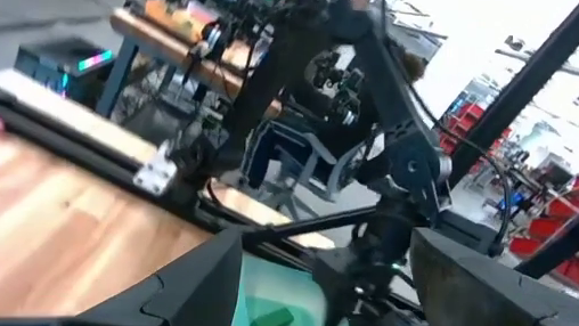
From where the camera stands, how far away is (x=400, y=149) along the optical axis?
0.411 m

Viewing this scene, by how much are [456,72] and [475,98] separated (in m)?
0.441

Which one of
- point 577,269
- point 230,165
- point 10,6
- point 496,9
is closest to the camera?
point 230,165

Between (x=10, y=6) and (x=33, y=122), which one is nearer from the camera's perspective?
(x=33, y=122)

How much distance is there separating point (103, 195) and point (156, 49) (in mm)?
1100

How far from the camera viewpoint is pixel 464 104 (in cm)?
493.1

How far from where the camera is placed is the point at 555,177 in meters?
4.408

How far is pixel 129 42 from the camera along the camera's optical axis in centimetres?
153.3

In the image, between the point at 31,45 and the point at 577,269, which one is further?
the point at 577,269

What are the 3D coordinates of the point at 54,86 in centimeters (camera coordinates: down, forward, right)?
(-31.8, 155.9, -97.7)

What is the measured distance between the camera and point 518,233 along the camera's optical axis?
4374 millimetres

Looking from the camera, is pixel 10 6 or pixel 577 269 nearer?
pixel 10 6

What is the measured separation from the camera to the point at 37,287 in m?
0.407

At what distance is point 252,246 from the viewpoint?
2.162 feet

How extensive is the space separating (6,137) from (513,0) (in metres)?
5.298

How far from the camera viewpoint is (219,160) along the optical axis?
60.4cm

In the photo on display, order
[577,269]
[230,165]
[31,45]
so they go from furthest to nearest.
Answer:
[577,269] → [31,45] → [230,165]

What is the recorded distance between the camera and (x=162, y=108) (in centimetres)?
257.3

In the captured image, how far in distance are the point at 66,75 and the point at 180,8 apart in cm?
70.4

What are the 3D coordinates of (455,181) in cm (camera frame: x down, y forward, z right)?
(3.1, 59.6, 27.1)

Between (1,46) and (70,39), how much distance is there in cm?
107.8

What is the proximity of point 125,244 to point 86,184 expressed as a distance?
0.134m

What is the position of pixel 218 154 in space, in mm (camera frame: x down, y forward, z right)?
(-13, 600, -114)
